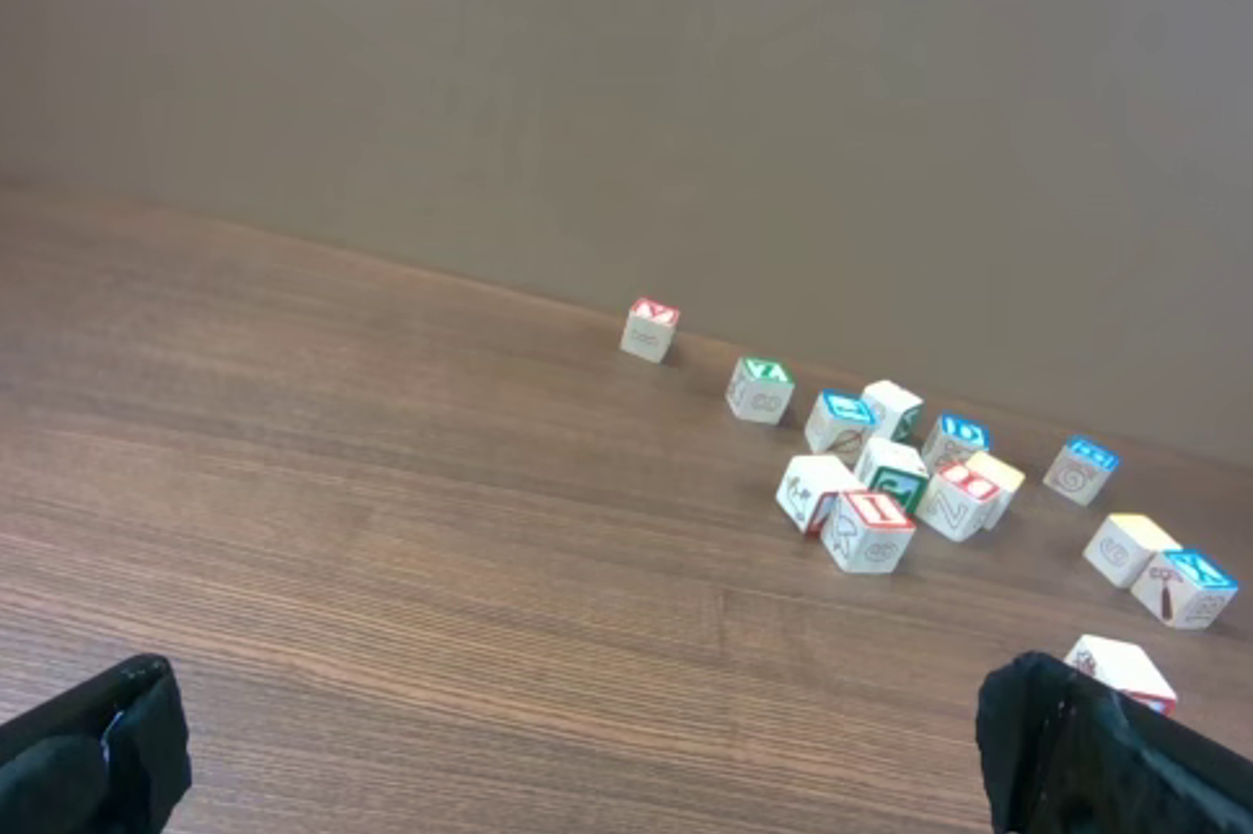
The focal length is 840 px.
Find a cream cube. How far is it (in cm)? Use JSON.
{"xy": [816, 480], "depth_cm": 43.9}
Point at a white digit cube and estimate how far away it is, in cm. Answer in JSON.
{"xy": [759, 387], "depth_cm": 53.0}
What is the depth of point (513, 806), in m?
0.270
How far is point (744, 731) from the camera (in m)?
0.320
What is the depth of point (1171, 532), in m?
0.546
